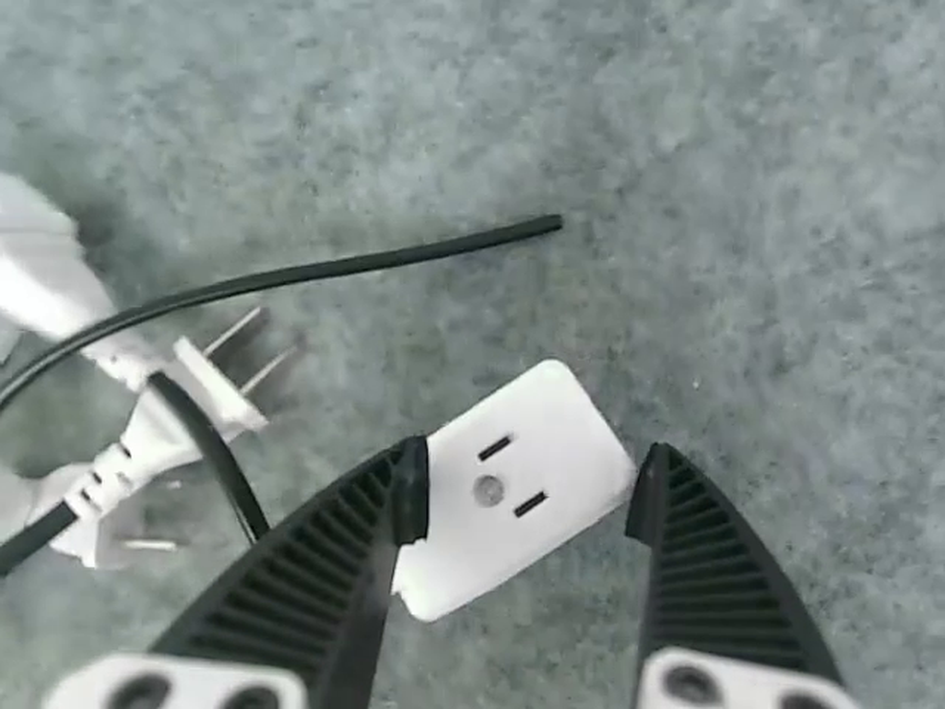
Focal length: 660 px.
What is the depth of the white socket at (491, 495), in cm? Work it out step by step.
Actual size ≈ 3.0 cm
Endpoints: (445, 426), (535, 561)
Apparent size = sqrt((535 - 445)^2 + (561 - 426)^2) = 162 px
Distance = focal length * actual size / apparent size = 660 * 3.0 / 162 = 12.2 cm
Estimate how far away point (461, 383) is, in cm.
14.5
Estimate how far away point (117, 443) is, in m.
0.14
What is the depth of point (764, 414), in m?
0.14
